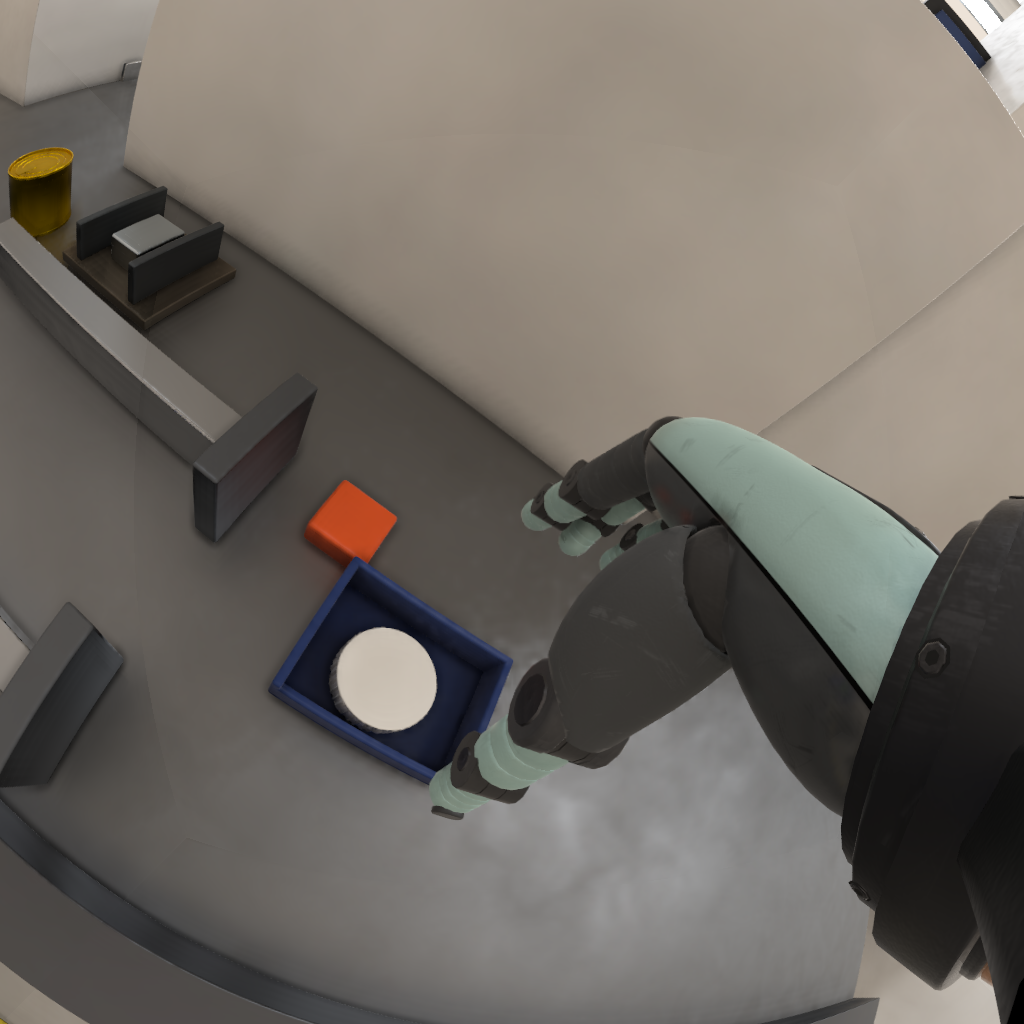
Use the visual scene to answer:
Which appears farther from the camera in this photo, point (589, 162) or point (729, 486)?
point (589, 162)

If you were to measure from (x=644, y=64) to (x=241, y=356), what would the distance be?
392 millimetres

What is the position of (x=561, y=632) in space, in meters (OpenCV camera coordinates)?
(0.010, 0.023, 0.090)

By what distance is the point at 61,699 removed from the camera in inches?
5.73

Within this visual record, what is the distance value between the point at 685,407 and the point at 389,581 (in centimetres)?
28.7

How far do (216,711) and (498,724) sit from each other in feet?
0.741

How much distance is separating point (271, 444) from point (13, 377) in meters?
0.257

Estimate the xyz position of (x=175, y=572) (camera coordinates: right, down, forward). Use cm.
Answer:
(-21.8, 3.9, 25.8)

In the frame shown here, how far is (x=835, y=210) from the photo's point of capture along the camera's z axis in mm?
240

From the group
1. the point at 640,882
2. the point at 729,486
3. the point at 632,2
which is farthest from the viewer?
the point at 640,882

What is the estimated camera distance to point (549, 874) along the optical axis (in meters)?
0.288

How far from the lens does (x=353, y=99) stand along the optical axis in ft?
0.932

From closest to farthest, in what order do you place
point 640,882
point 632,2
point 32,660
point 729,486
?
point 729,486 → point 32,660 → point 632,2 → point 640,882

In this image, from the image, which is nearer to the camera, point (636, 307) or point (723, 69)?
point (723, 69)

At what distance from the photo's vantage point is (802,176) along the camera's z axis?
9.24 inches

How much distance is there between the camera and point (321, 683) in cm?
27.6

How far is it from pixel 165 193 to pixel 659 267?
48.7 centimetres

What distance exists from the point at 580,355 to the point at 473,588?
21.8 centimetres

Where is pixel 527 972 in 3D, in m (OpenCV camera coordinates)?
(0.011, 0.333, 0.235)

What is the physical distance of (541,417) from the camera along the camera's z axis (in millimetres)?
461

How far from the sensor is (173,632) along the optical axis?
24.1cm

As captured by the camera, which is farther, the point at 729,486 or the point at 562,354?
the point at 562,354

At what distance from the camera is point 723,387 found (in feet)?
1.225
